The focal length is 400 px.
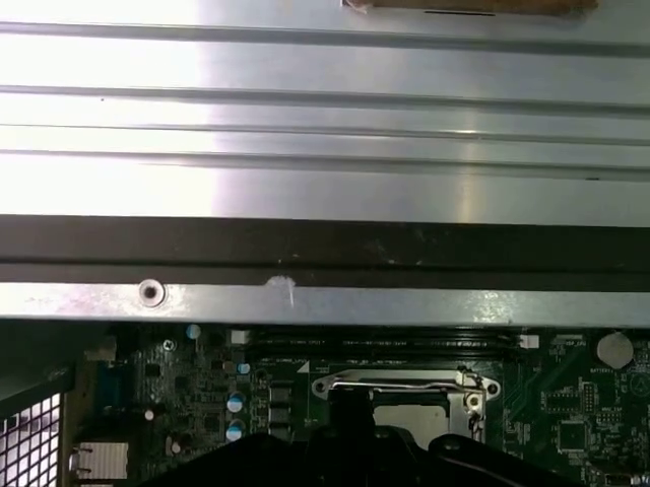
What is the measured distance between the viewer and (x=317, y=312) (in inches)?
2.82

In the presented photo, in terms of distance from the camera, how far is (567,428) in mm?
219

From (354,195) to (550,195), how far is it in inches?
4.89

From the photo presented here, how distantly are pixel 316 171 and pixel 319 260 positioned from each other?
0.607ft

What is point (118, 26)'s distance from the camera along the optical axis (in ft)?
0.808

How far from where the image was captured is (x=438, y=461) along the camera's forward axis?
0.097m

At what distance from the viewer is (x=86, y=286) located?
0.232 ft

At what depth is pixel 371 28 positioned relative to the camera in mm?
249

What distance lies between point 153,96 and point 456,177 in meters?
0.193

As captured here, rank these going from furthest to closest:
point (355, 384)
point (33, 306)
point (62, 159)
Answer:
1. point (62, 159)
2. point (355, 384)
3. point (33, 306)

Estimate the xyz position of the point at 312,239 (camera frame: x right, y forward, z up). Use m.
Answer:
(-0.002, 0.071, 0.001)

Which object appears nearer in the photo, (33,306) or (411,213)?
(33,306)

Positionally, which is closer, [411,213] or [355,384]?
[355,384]

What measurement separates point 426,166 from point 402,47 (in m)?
0.076

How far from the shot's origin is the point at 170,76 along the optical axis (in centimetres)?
24.6

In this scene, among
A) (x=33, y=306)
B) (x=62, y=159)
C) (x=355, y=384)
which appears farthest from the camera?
(x=62, y=159)

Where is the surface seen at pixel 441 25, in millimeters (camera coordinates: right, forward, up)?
(74, 249, 138)

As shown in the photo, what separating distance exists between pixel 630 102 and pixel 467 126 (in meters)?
0.103

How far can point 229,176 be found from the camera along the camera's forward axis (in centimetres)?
24.8

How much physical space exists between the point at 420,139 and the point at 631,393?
0.187m

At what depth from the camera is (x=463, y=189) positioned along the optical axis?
25.1cm

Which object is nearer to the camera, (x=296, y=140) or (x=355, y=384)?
(x=355, y=384)

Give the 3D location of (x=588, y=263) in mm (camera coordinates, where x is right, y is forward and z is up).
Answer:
(48, 72, -3)
